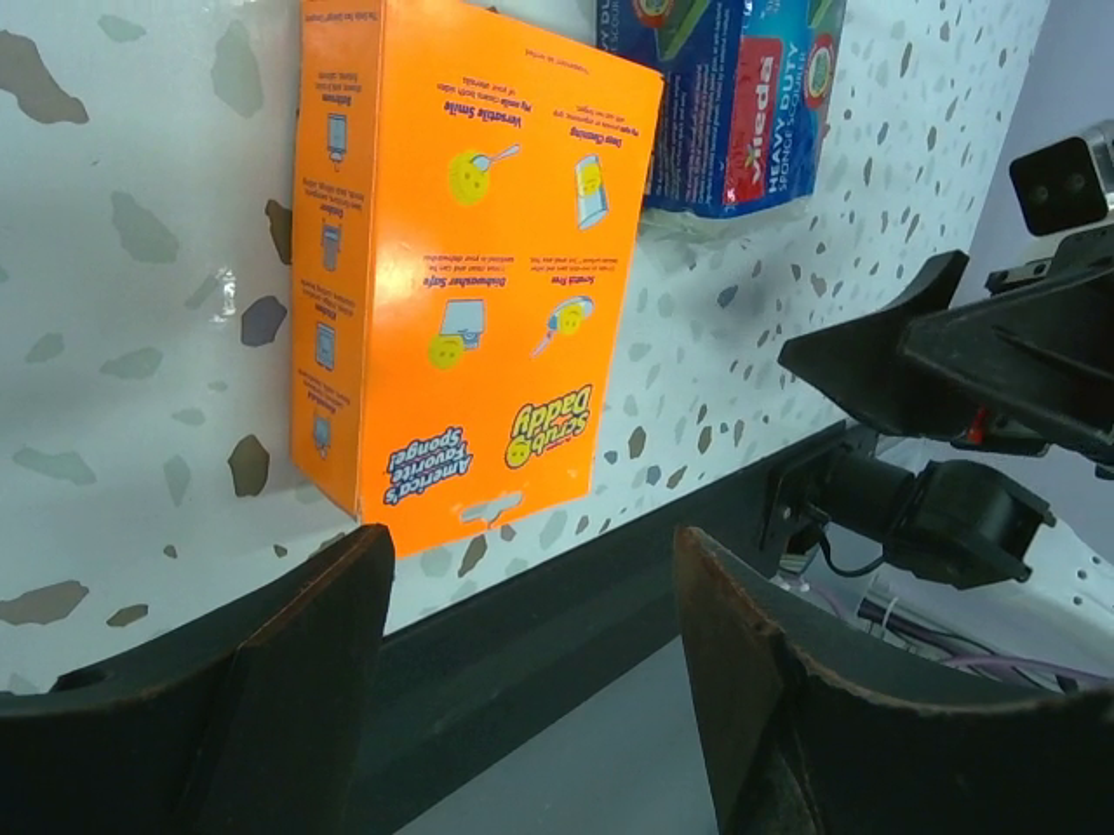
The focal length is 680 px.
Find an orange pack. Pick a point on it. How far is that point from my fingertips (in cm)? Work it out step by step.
Where the fingertips would meet: at (530, 535), depth: about 14.8 cm
Orange pack: at (474, 146), depth: about 17.3 cm
Forward = object depth - fingertip depth = 17.3 - 14.8 = 2.5 cm
Right of the fingertips: about -1.6 cm
Down from the fingertips: about -9.5 cm
Total distance = sqrt(forward^2 + right^2 + down^2) = sqrt(2.5^2 + (-1.6)^2 + (-9.5)^2) = 10.0 cm
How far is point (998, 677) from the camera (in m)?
0.737
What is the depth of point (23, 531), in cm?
16.9
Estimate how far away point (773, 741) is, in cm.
8.1
